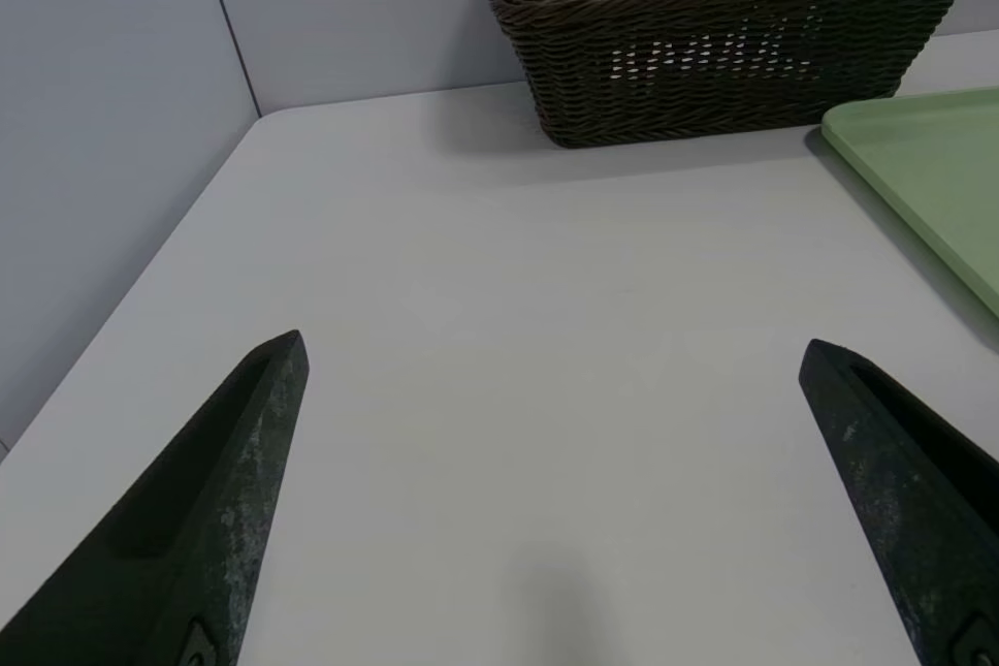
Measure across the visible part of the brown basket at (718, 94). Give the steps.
Real size: about 24.3 cm
Edges: (525, 74), (903, 74)
Apparent size = 903 - 525 = 378 px
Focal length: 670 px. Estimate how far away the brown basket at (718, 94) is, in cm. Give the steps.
Depth = focal length * real size / apparent size = 670 * 24.3 / 378 = 43.1 cm
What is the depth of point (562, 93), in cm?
42.7
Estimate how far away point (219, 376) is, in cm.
30.9
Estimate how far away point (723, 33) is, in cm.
39.0
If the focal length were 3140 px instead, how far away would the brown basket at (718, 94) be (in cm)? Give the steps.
Depth = focal length * real size / apparent size = 3140 * 24.3 / 378 = 201.9 cm
